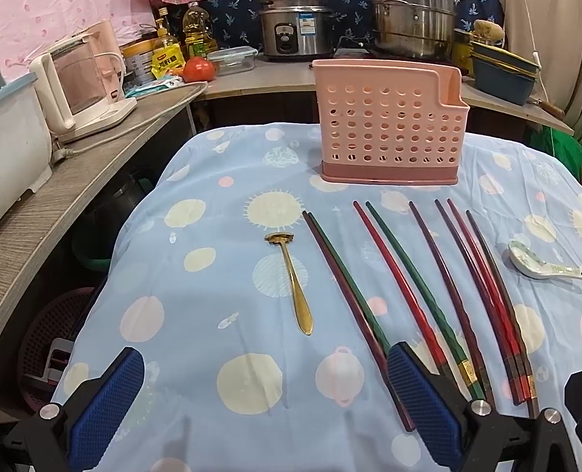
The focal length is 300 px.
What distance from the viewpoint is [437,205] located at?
12.45 inches

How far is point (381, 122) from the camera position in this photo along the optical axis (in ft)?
1.014

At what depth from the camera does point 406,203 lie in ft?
1.056

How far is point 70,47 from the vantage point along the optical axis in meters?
0.365

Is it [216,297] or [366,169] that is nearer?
[216,297]

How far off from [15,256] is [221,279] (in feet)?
0.796

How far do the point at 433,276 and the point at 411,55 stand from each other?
2.576 ft

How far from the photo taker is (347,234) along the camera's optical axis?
292 mm

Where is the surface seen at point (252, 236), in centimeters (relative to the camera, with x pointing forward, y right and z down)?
(30.0, -3.9, 0.1)

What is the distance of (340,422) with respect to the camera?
16.4 cm

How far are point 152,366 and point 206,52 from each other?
3.334ft

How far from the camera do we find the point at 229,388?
7.31 inches

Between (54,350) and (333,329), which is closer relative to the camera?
(333,329)

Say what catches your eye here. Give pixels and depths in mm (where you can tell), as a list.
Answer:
- small gold spoon [295, 284]: 252 mm
- white ceramic soup spoon [541, 265]
- pink perforated utensil holder [389, 129]: 313 mm
- wooden counter [21, 236]: 250 mm
- kettle [84, 86]: 496 mm

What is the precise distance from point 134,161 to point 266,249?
51.4cm

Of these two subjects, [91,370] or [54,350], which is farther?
[54,350]

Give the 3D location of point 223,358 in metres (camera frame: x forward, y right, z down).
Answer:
(0.204, -0.049, 0.090)

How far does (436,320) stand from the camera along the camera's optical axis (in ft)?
0.696
